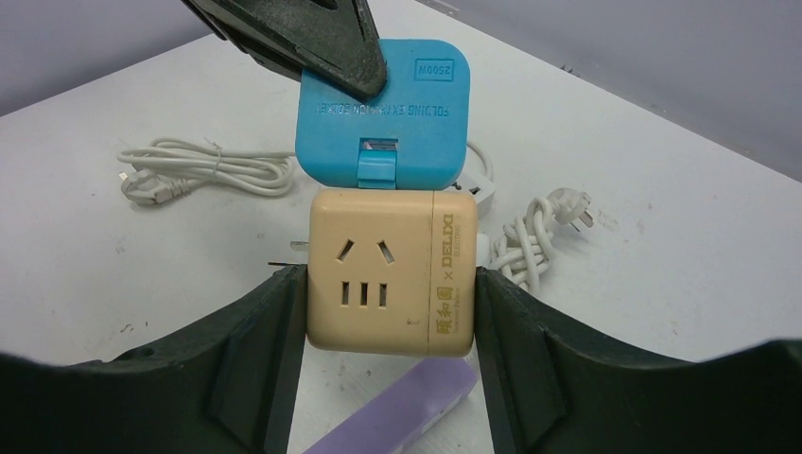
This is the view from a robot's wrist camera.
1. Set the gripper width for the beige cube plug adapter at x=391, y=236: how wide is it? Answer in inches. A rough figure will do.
approximately 2 inches
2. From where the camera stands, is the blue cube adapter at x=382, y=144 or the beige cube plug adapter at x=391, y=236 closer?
the beige cube plug adapter
